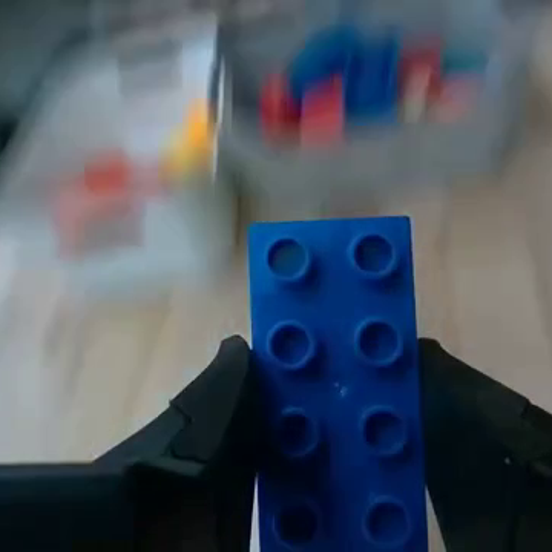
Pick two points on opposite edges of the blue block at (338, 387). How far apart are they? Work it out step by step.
Real span ≈ 2.8 cm
Endpoints: (264, 390), (417, 384)
Apparent span = √((417 − 264)² + (390 − 384)²) = 153 px
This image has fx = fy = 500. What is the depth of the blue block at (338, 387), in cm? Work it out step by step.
Distance = focal length × real span / apparent span = 500 × 2.8 / 153 = 9.2 cm
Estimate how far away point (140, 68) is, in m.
0.411
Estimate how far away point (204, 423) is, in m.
0.068
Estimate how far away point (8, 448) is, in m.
0.274
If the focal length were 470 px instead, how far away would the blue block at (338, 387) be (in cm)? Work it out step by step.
Distance = focal length × real span / apparent span = 470 × 2.8 / 153 = 8.6 cm
